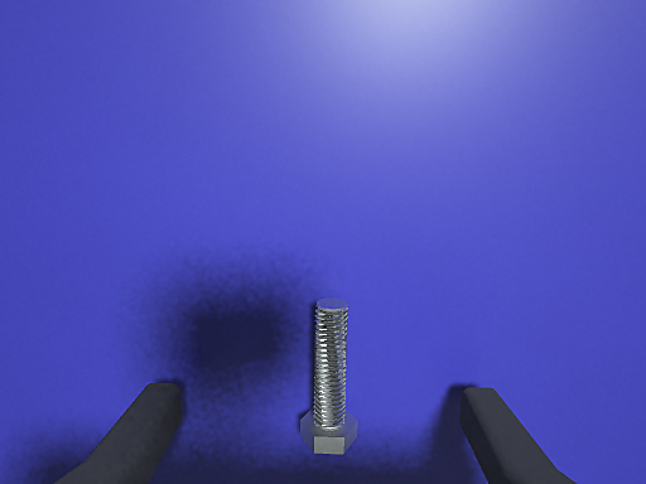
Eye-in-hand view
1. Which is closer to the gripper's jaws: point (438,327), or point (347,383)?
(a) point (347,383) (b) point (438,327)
a
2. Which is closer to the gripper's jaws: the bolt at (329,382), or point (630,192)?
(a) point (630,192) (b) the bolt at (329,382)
b
